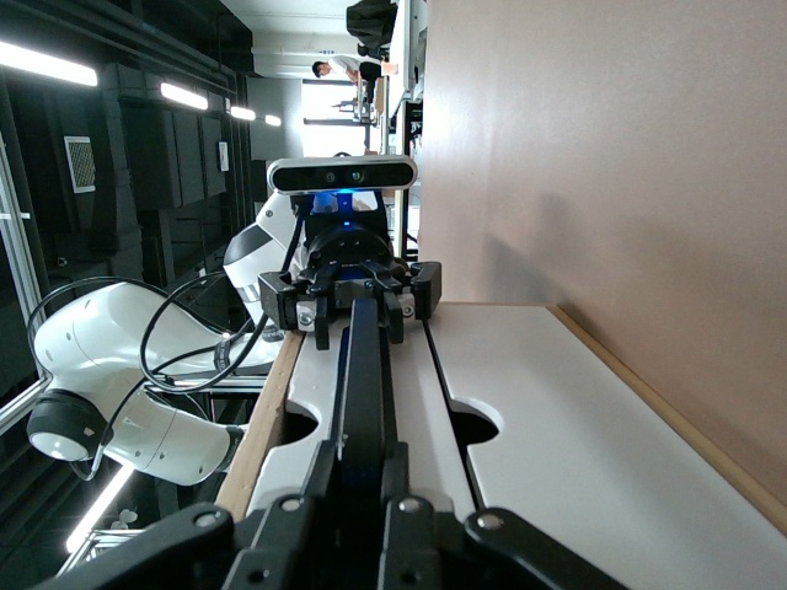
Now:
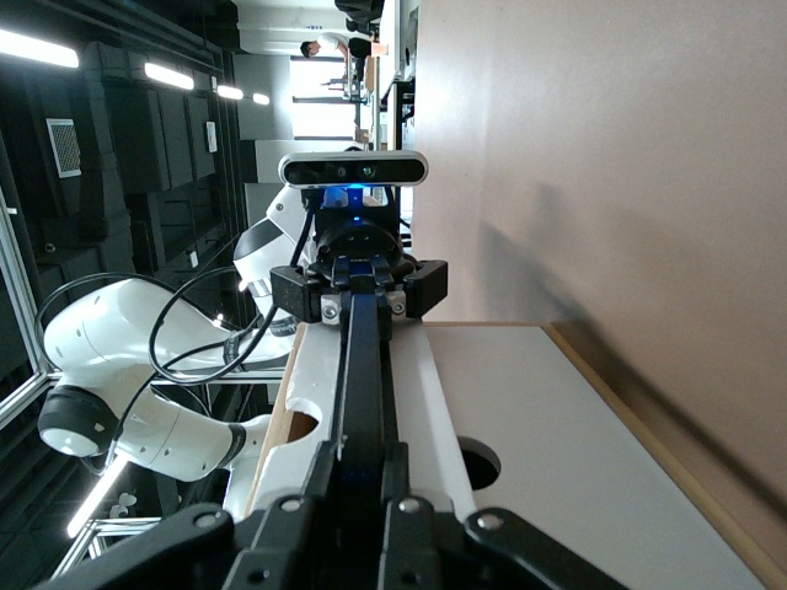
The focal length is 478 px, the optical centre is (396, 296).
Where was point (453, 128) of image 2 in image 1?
[459, 139]
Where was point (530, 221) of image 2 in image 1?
[534, 222]
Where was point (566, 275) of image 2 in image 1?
[569, 272]
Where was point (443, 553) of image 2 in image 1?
on the gripper
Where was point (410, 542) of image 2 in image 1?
on the gripper
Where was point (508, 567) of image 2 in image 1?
on the gripper
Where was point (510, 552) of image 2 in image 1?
on the gripper
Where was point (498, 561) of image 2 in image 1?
on the gripper
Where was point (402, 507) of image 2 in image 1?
on the gripper
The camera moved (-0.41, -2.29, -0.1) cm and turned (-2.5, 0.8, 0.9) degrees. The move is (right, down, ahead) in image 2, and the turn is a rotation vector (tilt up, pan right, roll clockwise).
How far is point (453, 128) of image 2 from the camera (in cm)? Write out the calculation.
In image 1: (459, 139)
Lens distortion: small
With the camera's turn undone = (459, 139) rotated by (2.5, -0.8, -0.9) degrees = (450, 115)
Parallax in y = 115 − 128 = -13 px
Pixels from centre = 115 − 296 = -181 px
Depth = (focal length × move down − pixels from centre × move ahead) / parallax = (478 × (-2.29) − (-181) × (-0.1)) / (-13) = (-1094.62 − 18.1) / (-13) = -1112.72 / (-13) = 85.6 cm
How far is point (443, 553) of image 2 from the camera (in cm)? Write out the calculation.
In image 1: it moves with the camera, so can't triangulate
Estimated depth ≈ 10.6 cm
